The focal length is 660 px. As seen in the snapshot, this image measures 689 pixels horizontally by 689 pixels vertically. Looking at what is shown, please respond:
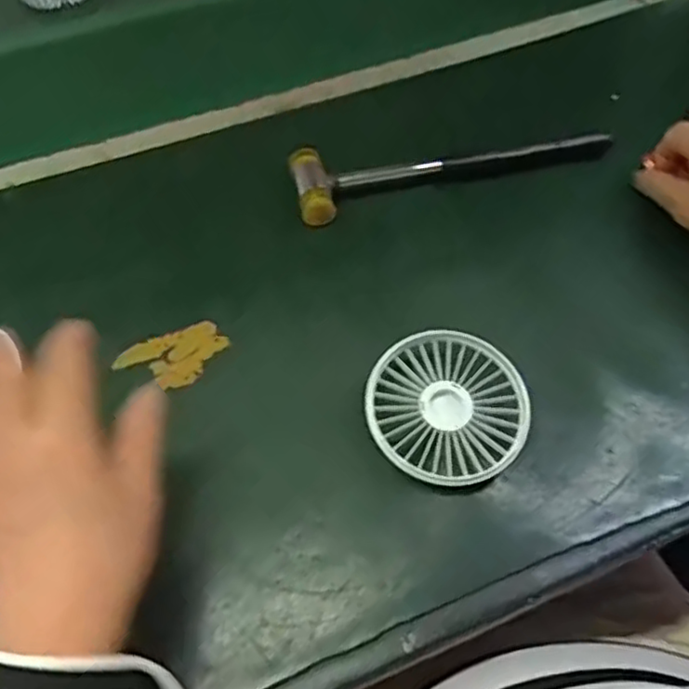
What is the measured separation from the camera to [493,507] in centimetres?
36.4

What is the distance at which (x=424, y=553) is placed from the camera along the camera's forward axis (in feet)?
1.157

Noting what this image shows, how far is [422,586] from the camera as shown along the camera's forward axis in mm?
344

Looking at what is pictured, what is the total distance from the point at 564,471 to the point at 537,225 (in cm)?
17.3

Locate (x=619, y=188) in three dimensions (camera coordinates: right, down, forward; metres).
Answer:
(0.198, -0.113, 0.478)

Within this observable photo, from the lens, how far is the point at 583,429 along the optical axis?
0.389m

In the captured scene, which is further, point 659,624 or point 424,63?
point 424,63

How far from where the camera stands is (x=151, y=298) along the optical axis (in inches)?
17.50

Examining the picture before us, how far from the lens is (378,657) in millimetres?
327

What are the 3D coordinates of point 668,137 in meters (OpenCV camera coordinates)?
(0.224, -0.144, 0.460)

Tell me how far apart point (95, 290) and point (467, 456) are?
0.879 ft

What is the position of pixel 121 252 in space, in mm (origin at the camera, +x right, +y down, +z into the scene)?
(-158, -65, 457)

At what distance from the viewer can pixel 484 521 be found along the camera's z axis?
1.181ft

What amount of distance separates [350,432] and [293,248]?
14.1 cm

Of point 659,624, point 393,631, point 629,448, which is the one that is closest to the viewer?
point 393,631

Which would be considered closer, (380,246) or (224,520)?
(224,520)

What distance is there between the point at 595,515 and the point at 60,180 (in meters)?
0.430

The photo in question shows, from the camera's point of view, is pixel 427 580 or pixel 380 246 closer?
pixel 427 580

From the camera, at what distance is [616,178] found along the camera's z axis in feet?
1.577

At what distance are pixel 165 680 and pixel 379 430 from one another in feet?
0.522

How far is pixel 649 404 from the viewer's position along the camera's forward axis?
403 millimetres

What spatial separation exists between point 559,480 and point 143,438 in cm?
22.4

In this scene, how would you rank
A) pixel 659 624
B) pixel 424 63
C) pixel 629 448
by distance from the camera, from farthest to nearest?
1. pixel 424 63
2. pixel 659 624
3. pixel 629 448
